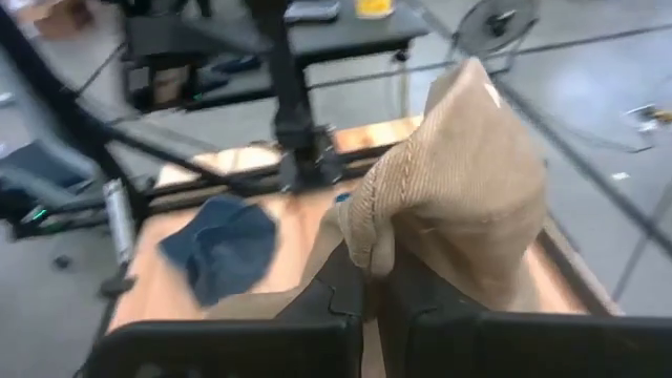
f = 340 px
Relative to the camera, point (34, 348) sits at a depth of 1373 mm.
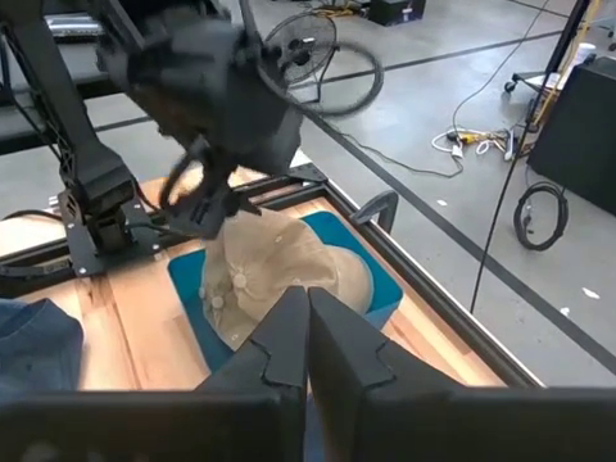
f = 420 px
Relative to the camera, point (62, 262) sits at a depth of 575 mm.
